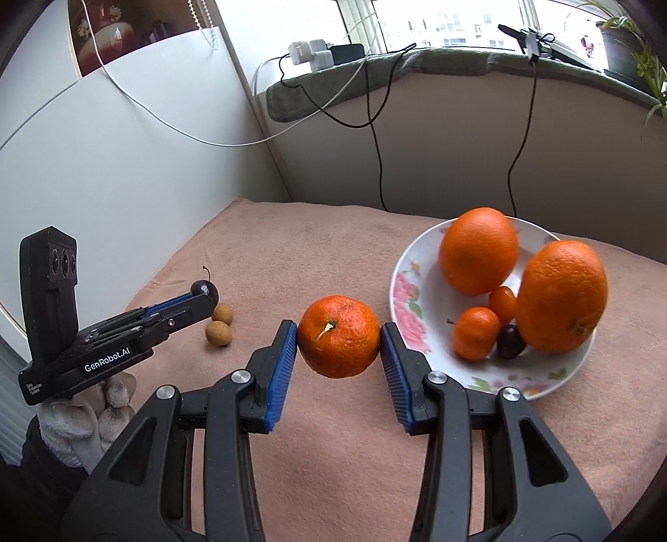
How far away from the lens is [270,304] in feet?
0.87

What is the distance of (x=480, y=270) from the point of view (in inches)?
6.50

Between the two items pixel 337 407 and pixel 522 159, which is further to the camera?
pixel 522 159

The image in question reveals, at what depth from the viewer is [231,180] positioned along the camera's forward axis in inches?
18.88

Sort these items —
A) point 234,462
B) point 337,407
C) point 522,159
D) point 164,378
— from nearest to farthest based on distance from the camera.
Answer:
point 234,462 < point 337,407 < point 164,378 < point 522,159

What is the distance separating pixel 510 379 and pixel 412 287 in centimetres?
10.8

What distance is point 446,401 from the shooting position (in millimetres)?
63

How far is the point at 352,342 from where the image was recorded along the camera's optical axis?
101mm

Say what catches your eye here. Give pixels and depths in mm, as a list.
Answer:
- beige ledge wall (417, 146): 363 mm
- floral plate (413, 309): 188 mm
- dark cherry (511, 342): 141 mm
- white wall (125, 167): 286 mm
- mandarin (339, 336): 102 mm

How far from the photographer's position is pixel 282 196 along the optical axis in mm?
612

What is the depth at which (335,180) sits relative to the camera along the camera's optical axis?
0.51 m

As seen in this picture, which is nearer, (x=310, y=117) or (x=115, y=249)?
(x=115, y=249)

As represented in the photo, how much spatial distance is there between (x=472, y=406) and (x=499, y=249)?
13.4 centimetres

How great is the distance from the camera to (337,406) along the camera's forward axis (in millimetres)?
170

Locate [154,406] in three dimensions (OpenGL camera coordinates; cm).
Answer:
(-5.5, -4.3, -5.4)

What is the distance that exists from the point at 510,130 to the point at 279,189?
0.51 meters

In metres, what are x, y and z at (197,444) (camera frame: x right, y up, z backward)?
(-0.122, -0.160, -0.161)

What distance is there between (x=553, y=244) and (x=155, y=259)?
1.692 ft
